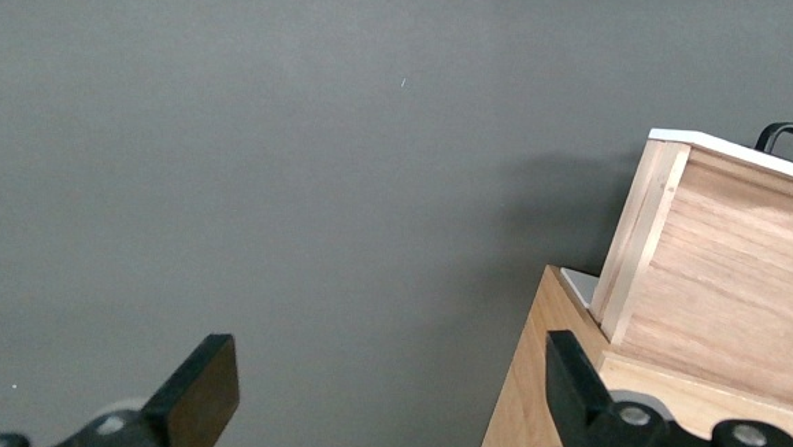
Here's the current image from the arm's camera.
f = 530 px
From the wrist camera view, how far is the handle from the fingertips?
From the fingertips, the distance to the handle comes to 39.3 centimeters.
